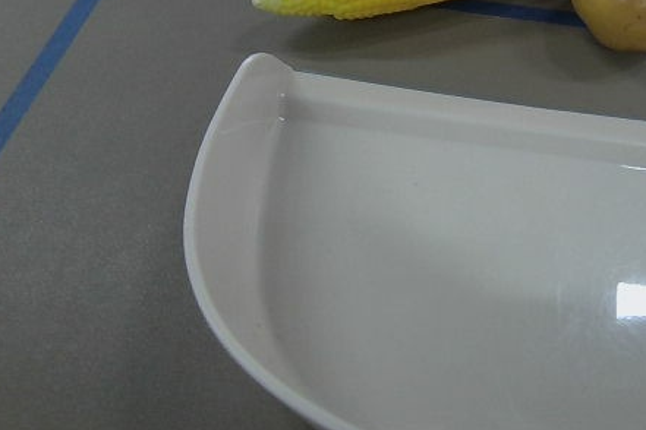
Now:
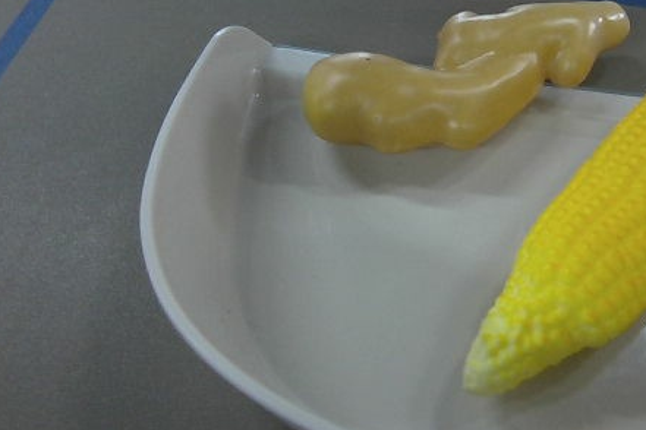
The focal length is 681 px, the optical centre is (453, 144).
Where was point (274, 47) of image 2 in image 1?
[294, 75]
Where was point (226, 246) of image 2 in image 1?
[254, 269]
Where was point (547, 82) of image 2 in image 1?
moved
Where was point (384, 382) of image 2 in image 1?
[408, 398]
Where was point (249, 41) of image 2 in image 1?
[271, 70]
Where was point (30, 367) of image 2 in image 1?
[71, 387]
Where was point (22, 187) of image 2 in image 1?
[57, 213]
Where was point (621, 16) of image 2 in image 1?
moved
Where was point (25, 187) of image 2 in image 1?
[60, 213]
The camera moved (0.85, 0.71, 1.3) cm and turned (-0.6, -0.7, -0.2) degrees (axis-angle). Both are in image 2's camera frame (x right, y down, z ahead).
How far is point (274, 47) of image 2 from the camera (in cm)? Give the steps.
Match in image 1: (294, 75)
Lens distortion: small
With the camera's turn undone = (294, 75) rotated by (0.6, 0.7, 0.2) degrees = (303, 67)
Disparity in x = 303 - 274 = 29 px
Pixels from centre = 303 - 453 = -150 px
Depth = (focal length × move right - pixels from centre × move ahead) / disparity = (681 × 0.85 - (-150) × 1.3) / 29 = (578.85 - (-195)) / 29 = 773.85 / 29 = 26.7 cm
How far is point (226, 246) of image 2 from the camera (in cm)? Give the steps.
Match in image 1: (254, 269)
Lens distortion: small
With the camera's turn undone = (254, 269) rotated by (0.6, 0.7, 0.2) degrees = (263, 261)
Disparity in x = 263 - 226 = 37 px
Pixels from centre = 263 - 453 = -190 px
Depth = (focal length × move right - pixels from centre × move ahead) / disparity = (681 × 0.85 - (-190) × 1.3) / 37 = (578.85 - (-247)) / 37 = 825.85 / 37 = 22.3 cm
